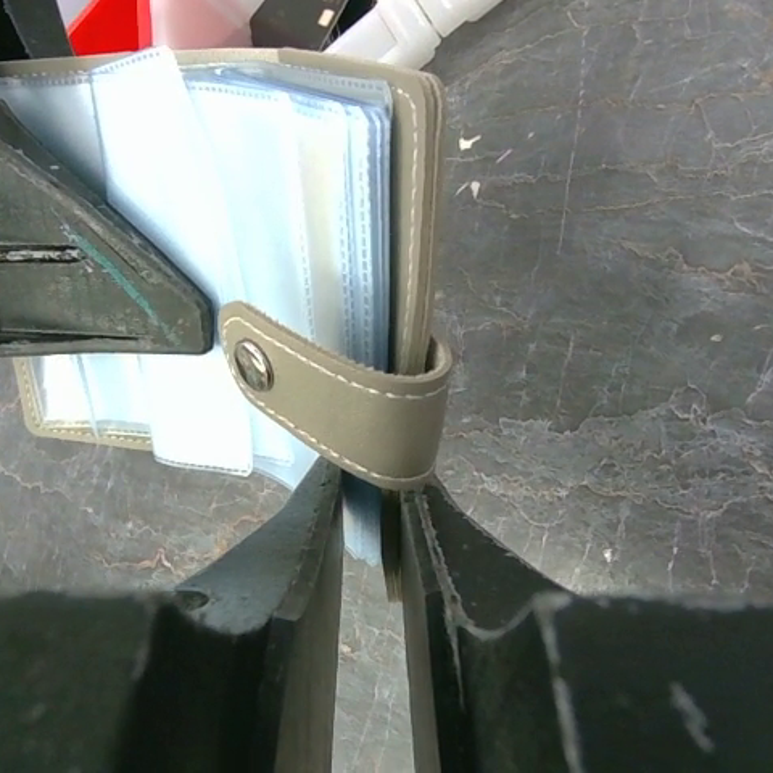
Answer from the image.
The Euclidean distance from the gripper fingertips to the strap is 0.042 m.
